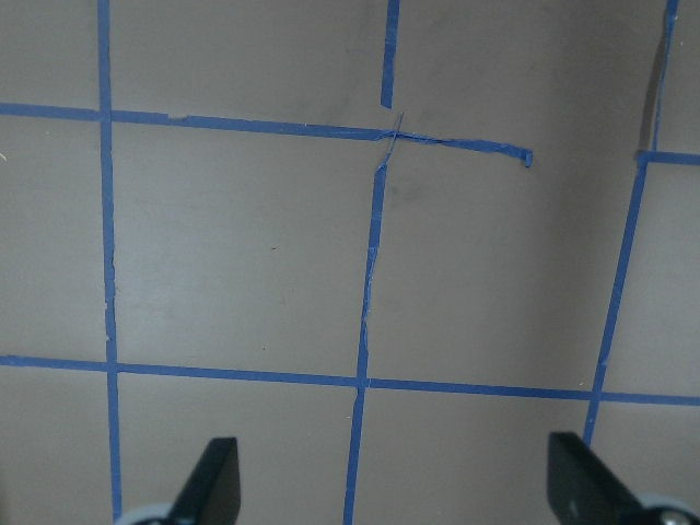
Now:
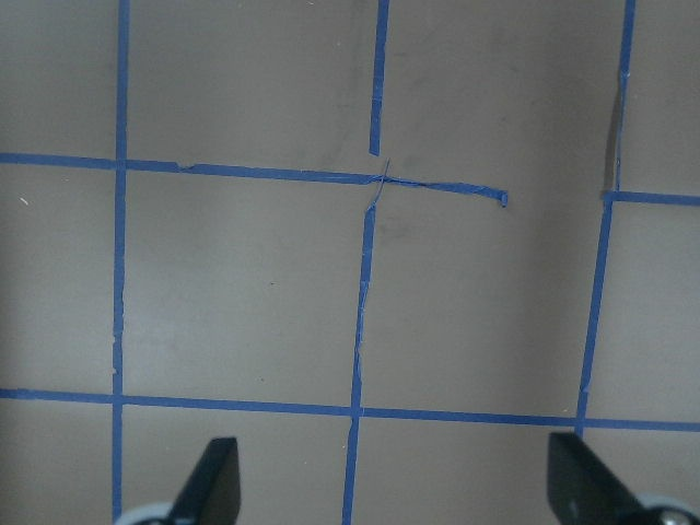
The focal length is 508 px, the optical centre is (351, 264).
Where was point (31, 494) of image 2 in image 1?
[27, 461]
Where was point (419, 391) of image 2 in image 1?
[429, 362]
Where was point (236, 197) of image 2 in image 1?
[234, 153]
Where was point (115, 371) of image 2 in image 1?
[108, 338]
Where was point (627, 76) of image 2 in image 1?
[674, 18]
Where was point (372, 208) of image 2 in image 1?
[383, 167]
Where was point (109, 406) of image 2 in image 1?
[104, 374]
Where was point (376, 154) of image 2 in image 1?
[388, 107]
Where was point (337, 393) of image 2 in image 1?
[342, 363]
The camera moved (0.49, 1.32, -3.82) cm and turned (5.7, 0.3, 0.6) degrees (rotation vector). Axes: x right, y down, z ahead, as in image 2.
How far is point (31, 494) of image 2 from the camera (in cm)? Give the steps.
Match in image 1: (27, 461)
Lens distortion: small
With the camera's turn undone = (27, 461) rotated by (-5.7, -0.3, -0.6) degrees = (11, 526)
Parallax in y = 526 - 494 = 32 px
Pixels from centre = 526 - 264 = 262 px
Depth = (focal length * move down - pixels from centre * move ahead) / parallax = (508 * 1.32 - 262 * (-3.82)) / 32 = (670.56 - (-1000.84)) / 32 = 1671.4 / 32 = 52.2 cm
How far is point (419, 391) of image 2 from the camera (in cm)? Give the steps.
Match in image 1: (429, 362)
Lens distortion: small
With the camera's turn undone = (429, 362) rotated by (-5.7, -0.3, -0.6) degrees = (429, 415)
Parallax in y = 415 - 391 = 24 px
Pixels from centre = 415 - 264 = 151 px
Depth = (focal length * move down - pixels from centre * move ahead) / parallax = (508 * 1.32 - 151 * (-3.82)) / 24 = (670.56 - (-576.82)) / 24 = 1247.38 / 24 = 52.0 cm
